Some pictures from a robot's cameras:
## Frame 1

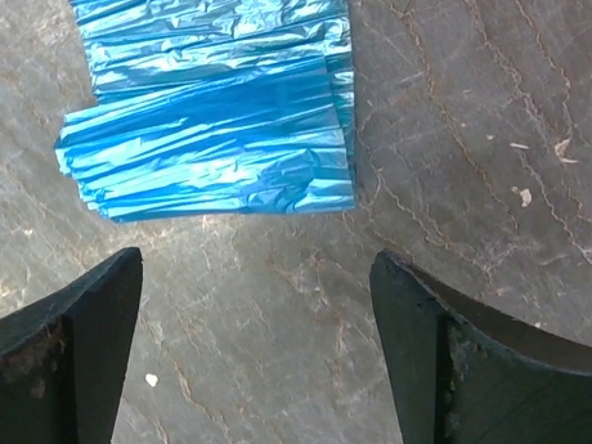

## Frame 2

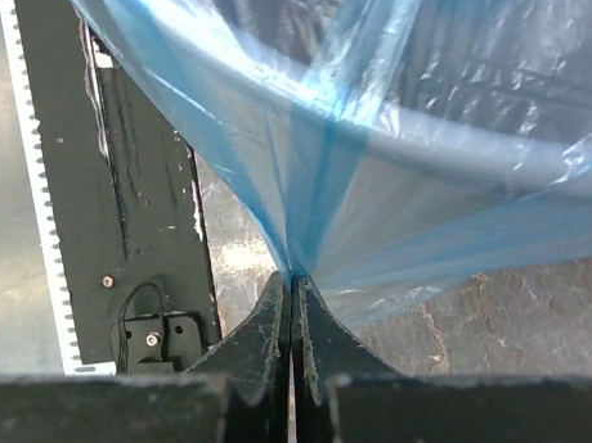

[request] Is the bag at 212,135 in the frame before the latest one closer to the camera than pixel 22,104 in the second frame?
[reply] Yes.
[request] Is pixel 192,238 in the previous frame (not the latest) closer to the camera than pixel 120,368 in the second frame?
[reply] Yes.
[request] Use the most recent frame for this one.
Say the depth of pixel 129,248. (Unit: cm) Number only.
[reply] 37.3
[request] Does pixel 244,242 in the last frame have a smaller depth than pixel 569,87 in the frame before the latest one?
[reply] No.
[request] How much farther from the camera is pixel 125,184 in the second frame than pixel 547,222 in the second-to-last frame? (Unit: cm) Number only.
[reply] 13.7
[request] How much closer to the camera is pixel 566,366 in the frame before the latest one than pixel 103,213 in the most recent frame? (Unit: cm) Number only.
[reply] 30.2
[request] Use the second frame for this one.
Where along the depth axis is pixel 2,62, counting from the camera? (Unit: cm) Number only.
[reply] 37.3
